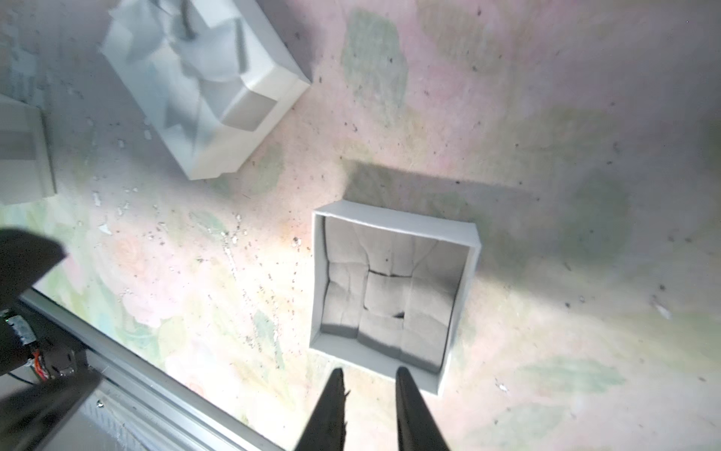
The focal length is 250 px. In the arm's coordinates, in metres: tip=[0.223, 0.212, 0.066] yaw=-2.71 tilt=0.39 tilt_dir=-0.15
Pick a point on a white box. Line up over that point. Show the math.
White box: at (214, 87)
Where the gripper would land: (389, 322)
Error right in the image ≈ -0.073 m
Error up in the image ≈ 0.101 m
Image right, in the arm's axes = (cos(yaw), sin(yaw)) = (cos(-2.71), sin(-2.71)) = (-0.908, -0.418)
Image up, in the arm's axes = (-sin(yaw), cos(yaw)) = (0.418, -0.908)
Move = error right · image right + error up · image up = -0.073 · (-0.908, -0.418) + 0.101 · (0.418, -0.908) = (0.109, -0.061) m
Target = tip + move = (0.223, 0.212) + (0.109, -0.061) = (0.332, 0.151) m
Distance to move = √(0.109² + (-0.061)²) = 0.125 m
Lined up before moving (within 0.02 m)? 0.125 ≥ 0.02, so no
